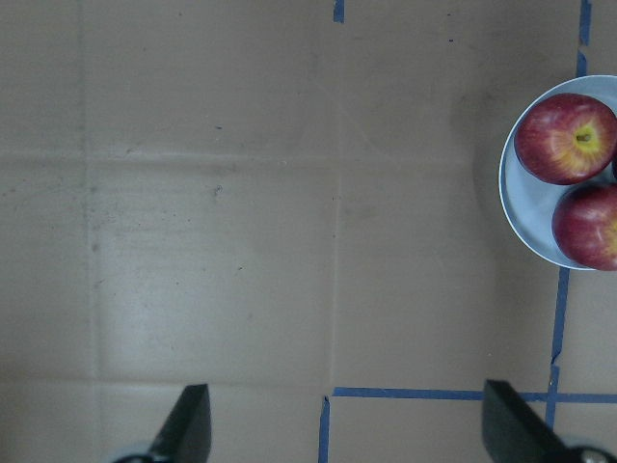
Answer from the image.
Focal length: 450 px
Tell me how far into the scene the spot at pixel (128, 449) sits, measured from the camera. The spot at pixel (128, 449) sits about 48.0 cm away.
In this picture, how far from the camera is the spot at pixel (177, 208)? It's about 44.9 cm away.
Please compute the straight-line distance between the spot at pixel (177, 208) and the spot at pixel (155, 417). It comes to 22.5 cm.
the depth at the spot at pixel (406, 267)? It's 45.4 cm away.
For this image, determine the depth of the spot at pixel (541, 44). 42.8 cm or so.
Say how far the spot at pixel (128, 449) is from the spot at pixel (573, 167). Best guess: 51.9 cm.
